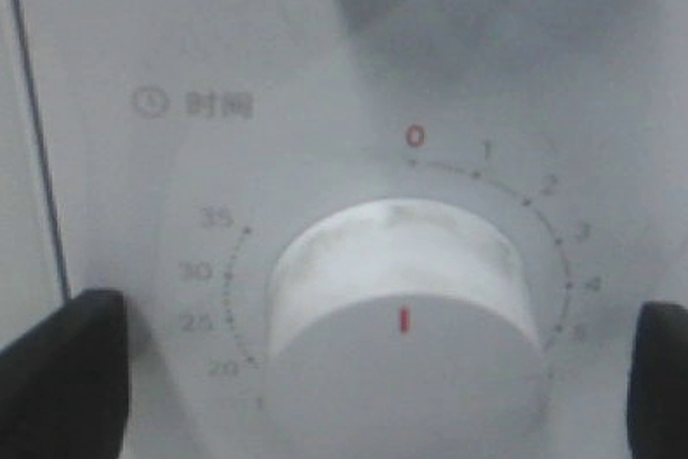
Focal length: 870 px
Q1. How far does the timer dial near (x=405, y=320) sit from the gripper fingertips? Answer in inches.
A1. 0.9

